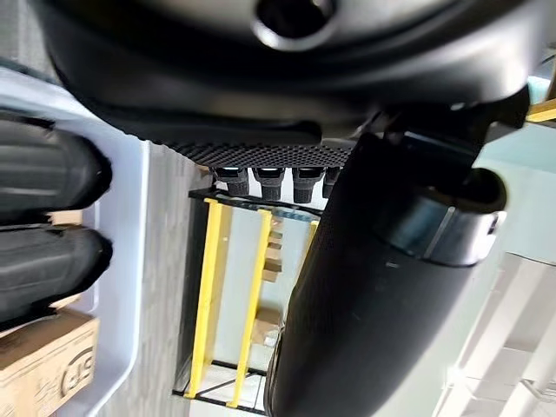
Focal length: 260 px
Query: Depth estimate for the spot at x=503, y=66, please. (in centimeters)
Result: ~3.9 centimeters
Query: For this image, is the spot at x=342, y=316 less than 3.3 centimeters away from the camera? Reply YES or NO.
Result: NO
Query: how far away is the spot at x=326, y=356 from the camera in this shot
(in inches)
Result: ~2.9 inches
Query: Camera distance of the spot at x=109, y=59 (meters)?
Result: ~0.048 meters
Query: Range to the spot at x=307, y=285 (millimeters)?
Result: ~74 millimeters
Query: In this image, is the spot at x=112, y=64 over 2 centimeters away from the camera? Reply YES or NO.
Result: YES
